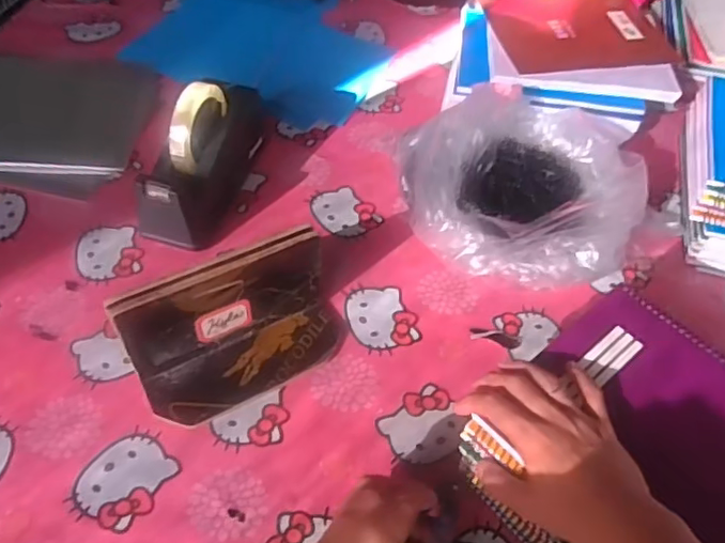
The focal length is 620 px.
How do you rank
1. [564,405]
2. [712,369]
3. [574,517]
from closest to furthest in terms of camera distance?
1. [574,517]
2. [564,405]
3. [712,369]

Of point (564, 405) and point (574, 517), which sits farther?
point (564, 405)

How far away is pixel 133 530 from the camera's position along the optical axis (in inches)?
20.72

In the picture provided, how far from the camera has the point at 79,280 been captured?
687 millimetres

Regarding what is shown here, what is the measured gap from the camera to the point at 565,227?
2.179 feet

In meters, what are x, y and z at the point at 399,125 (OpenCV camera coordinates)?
(0.052, -0.206, 0.872)

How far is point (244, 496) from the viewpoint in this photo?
1.795ft

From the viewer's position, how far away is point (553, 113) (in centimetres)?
83.6

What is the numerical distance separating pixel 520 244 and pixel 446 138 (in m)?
0.178

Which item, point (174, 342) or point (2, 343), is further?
point (2, 343)

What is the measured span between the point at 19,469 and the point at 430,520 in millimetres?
366

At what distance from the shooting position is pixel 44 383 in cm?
60.6

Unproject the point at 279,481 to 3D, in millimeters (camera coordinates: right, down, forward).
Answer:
(-75, 189, 557)

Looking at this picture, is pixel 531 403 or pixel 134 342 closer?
pixel 531 403

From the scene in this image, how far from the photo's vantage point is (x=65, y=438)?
57.2 centimetres

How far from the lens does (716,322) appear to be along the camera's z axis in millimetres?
692

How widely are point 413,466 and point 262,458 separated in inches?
5.48

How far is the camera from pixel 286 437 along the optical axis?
58.2 cm

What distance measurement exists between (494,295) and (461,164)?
0.537 ft

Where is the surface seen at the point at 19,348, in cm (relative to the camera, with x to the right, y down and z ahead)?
(-35.0, 7.9, 63.2)

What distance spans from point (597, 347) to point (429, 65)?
0.612 meters

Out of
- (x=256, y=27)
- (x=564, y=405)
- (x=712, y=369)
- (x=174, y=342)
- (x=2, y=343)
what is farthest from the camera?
(x=256, y=27)

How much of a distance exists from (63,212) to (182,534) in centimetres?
42.3
